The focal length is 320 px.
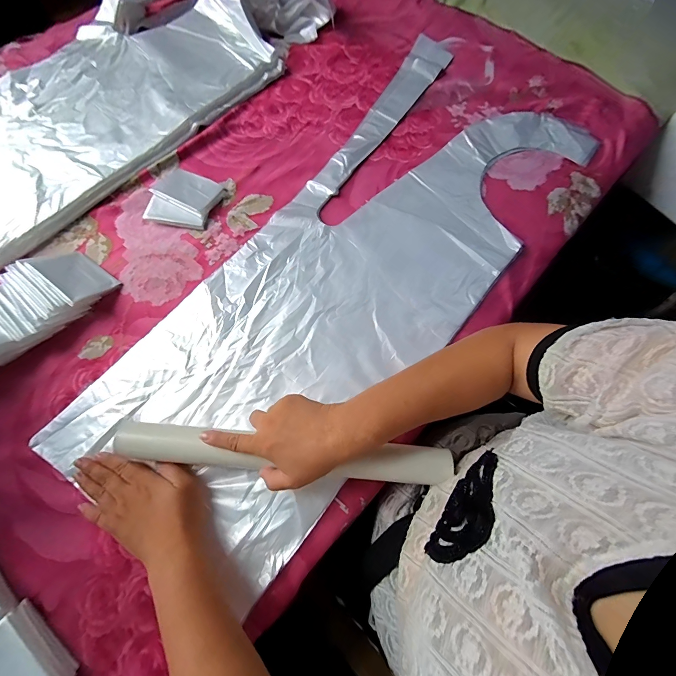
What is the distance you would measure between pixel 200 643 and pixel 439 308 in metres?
0.418

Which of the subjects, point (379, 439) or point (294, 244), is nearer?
point (379, 439)

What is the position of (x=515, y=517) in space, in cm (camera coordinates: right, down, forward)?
(11.9, 12.0, 21.4)

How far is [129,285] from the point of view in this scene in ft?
1.440

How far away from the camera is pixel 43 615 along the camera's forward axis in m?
0.322

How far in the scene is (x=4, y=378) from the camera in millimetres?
400

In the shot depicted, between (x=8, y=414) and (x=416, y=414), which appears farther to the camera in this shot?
(x=8, y=414)

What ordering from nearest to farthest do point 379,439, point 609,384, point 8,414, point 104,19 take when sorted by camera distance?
point 609,384 < point 379,439 < point 8,414 < point 104,19

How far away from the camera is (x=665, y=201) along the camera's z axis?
60.5 cm

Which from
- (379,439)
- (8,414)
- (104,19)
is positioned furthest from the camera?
(104,19)

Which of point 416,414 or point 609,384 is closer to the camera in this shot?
point 609,384

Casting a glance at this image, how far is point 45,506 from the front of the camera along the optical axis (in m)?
0.353

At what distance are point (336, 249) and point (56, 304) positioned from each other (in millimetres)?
363

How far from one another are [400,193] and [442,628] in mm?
499

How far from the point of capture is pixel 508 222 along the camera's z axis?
1.563 ft

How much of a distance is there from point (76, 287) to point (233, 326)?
202 mm

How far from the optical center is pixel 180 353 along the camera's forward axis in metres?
0.408

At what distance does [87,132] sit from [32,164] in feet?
0.307

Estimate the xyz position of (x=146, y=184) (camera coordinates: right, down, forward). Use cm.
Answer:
(-29.4, -23.6, 49.0)

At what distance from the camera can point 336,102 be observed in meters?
0.547

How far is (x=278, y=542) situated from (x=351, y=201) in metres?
0.462

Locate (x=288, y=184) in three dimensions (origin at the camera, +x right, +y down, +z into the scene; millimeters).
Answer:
(-76, -238, 494)

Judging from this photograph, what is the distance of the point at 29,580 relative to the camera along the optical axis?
1.082 feet
